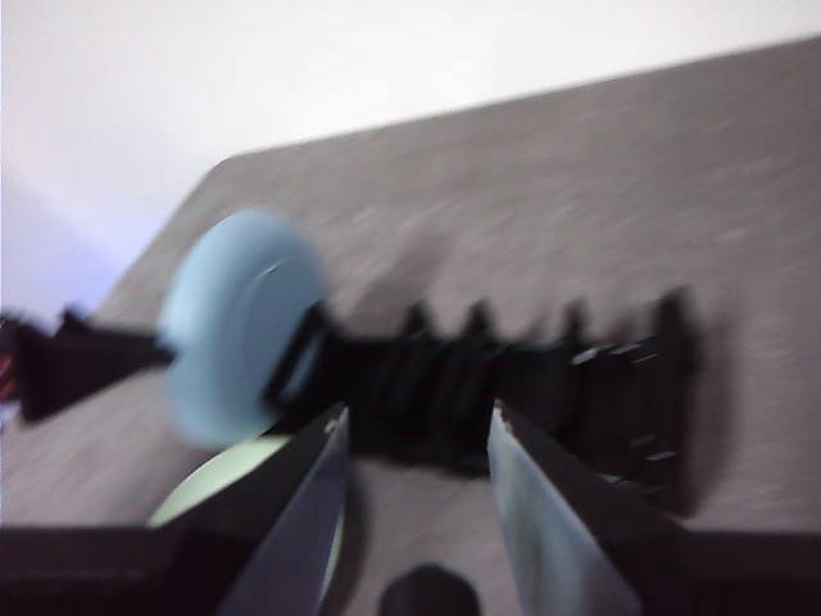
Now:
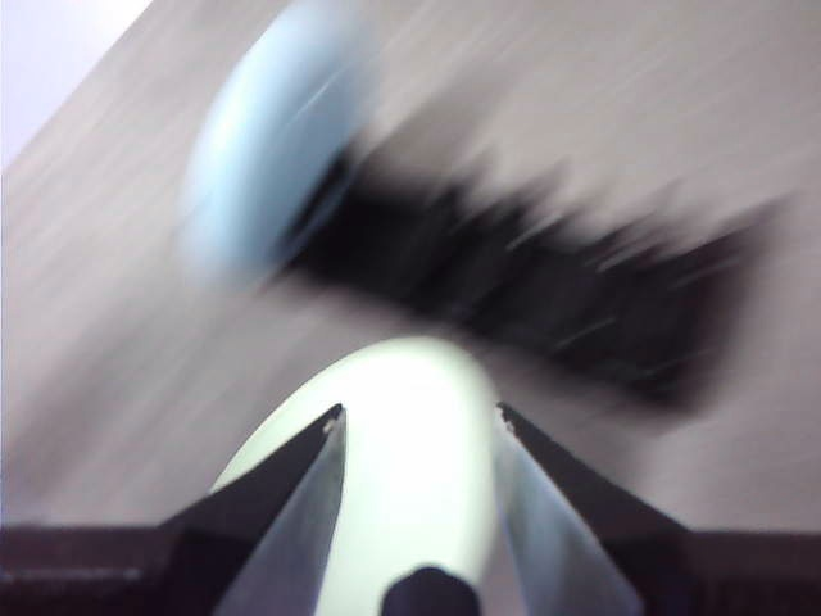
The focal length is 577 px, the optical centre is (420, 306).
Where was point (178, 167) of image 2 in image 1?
hidden
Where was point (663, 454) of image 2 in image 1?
hidden
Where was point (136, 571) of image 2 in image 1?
on the gripper
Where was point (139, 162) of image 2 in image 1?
hidden
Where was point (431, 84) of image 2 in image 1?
[379, 265]
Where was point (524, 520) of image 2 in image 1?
on the gripper
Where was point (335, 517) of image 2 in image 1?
on the gripper
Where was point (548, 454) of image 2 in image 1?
on the gripper
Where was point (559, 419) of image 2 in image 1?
hidden
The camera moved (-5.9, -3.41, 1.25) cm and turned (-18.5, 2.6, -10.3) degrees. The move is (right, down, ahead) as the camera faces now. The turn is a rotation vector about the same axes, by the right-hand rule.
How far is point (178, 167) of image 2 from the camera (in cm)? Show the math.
Match in image 1: hidden, so can't triangulate
Estimated depth ≈ 62.9 cm
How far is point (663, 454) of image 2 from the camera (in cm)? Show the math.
Match in image 1: hidden, so can't triangulate
Estimated depth ≈ 36.7 cm
